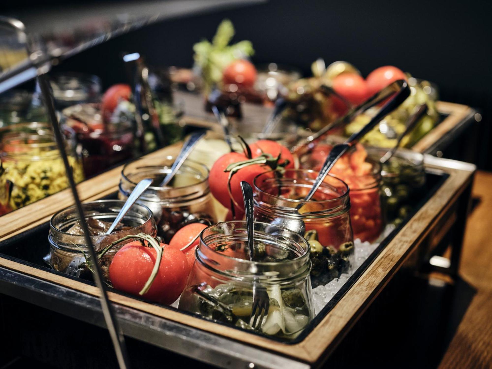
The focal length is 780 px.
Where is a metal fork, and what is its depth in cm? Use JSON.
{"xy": [256, 288], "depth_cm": 60.8}
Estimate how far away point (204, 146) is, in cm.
92.5
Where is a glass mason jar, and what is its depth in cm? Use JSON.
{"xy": [241, 274], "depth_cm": 60.8}
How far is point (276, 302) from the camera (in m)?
0.615
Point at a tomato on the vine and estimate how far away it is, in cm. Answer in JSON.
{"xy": [244, 171], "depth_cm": 76.1}
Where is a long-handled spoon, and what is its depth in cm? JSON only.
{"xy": [338, 154], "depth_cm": 78.4}
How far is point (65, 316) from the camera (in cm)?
63.9
